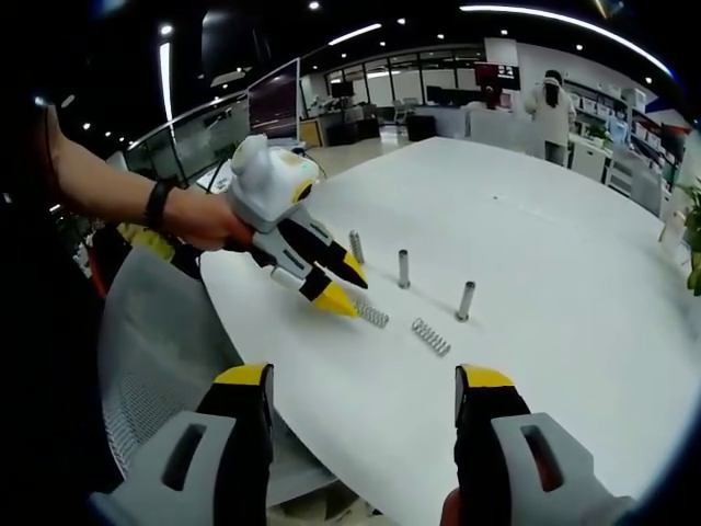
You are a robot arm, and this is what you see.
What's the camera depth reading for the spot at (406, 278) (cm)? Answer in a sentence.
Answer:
That's 30.7 cm.
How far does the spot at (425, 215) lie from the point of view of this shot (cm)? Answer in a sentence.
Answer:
I'd say 44.9 cm.
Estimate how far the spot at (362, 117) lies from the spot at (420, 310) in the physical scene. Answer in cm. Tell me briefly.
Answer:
Looks like 559.9 cm.
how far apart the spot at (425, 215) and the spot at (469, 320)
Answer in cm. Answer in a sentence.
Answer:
I'd say 25.7 cm.
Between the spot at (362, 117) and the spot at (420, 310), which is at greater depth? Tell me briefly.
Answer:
the spot at (362, 117)
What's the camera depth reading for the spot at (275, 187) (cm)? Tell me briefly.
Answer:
18.0 cm from the camera.
